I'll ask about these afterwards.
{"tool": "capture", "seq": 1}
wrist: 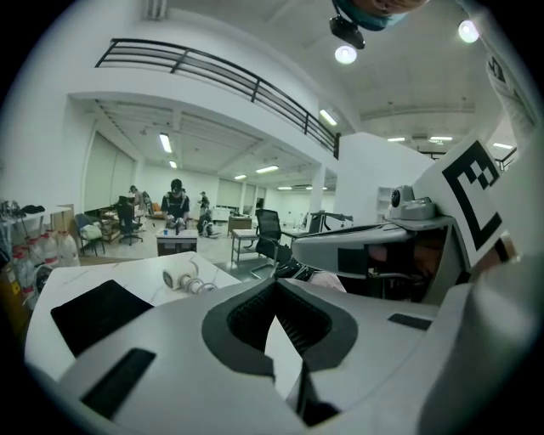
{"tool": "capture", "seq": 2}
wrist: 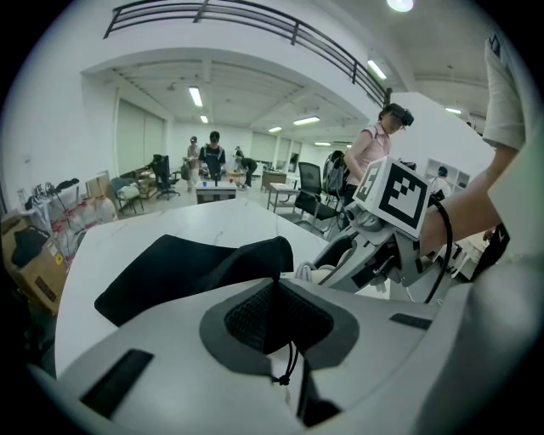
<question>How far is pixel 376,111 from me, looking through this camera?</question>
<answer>about 2.04 m</answer>
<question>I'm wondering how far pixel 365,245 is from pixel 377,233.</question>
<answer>about 0.02 m</answer>
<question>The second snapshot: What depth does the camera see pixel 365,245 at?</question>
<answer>about 0.13 m</answer>
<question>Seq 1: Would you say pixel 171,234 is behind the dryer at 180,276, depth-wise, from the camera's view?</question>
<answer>yes</answer>
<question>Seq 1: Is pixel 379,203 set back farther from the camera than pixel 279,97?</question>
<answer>yes</answer>
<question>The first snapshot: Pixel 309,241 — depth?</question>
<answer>about 0.11 m</answer>
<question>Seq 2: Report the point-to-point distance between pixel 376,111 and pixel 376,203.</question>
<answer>about 3.86 m</answer>
